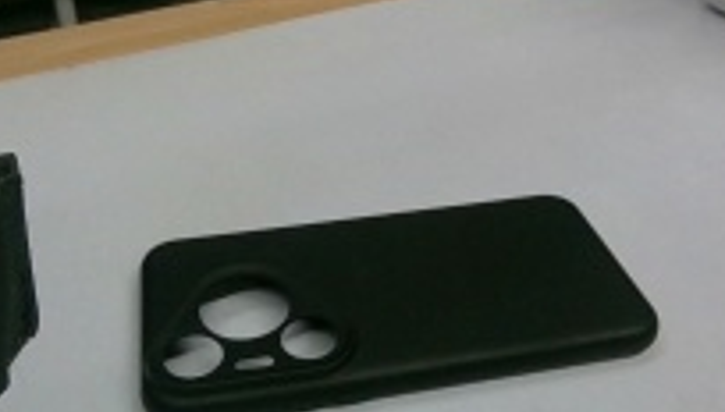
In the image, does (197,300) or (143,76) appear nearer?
(197,300)

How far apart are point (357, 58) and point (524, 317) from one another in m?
0.206

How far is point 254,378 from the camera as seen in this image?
22.4 centimetres

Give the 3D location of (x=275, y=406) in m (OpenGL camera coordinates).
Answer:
(-0.025, -0.058, -0.227)

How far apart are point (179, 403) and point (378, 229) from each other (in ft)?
0.321

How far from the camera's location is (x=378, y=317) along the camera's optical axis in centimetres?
24.9

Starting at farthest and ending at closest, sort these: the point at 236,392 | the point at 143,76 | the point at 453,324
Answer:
the point at 143,76
the point at 453,324
the point at 236,392

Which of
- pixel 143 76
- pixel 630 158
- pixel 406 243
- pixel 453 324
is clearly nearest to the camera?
pixel 453 324

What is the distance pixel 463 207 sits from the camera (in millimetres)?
295

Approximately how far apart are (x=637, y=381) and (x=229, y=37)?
28.7cm

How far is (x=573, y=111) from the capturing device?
1.234ft

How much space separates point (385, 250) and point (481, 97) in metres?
0.140

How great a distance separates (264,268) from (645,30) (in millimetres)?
302

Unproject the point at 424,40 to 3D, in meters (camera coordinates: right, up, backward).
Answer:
(0.035, 0.094, -0.434)

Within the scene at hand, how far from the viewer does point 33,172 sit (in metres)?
0.321

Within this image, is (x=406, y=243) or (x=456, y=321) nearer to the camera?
(x=456, y=321)

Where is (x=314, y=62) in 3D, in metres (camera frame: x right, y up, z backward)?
(-0.026, 0.077, -0.409)

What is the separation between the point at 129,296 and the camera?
266 millimetres

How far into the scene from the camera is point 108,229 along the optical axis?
0.965 feet

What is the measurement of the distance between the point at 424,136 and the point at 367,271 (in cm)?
10.8

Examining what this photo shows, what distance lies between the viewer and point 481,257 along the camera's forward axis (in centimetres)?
27.3

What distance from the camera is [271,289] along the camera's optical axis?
26.0cm

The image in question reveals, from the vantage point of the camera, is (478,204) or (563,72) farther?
(563,72)
